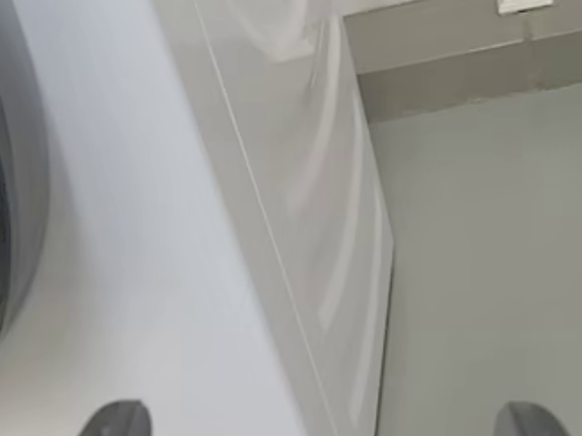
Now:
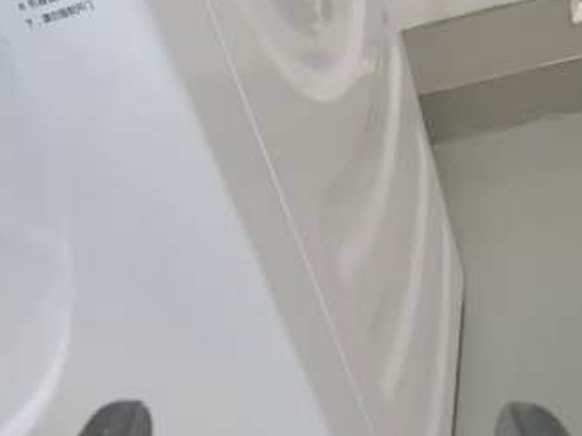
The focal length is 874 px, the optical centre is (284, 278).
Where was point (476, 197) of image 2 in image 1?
[407, 172]
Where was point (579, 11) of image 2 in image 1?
[504, 3]
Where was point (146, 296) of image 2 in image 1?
[114, 213]
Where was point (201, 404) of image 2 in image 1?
[160, 318]
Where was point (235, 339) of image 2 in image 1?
[194, 255]
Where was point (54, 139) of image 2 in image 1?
[38, 62]
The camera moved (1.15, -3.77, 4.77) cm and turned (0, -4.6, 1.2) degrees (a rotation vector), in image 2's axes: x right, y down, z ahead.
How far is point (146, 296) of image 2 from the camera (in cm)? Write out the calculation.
Match in image 1: (114, 213)
Lens distortion: small
With the camera's turn undone = (114, 213) rotated by (0, 4.6, -1.2) degrees = (185, 217)
Disparity in y = 217 − 296 = -79 px
Pixels from centre = 217 − 278 = -61 px
Depth = (focal length × move down − pixels from centre × move ahead) / disparity = (874 × (-3.77) − (-61) × 4.77) / (-79) = (-3294.98 − (-290.97)) / (-79) = -3004.01 / (-79) = 38.0 cm
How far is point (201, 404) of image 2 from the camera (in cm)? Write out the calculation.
Match in image 1: (160, 318)
Lens distortion: small
With the camera's turn undone = (160, 318) rotated by (0, 4.6, -1.2) degrees = (232, 320)
Disparity in y = 320 − 404 = -84 px
Pixels from centre = 320 − 278 = 42 px
Depth = (focal length × move down − pixels from centre × move ahead) / disparity = (874 × (-3.77) − 42 × 4.77) / (-84) = (-3294.98 − 200.34) / (-84) = -3495.32 / (-84) = 41.6 cm
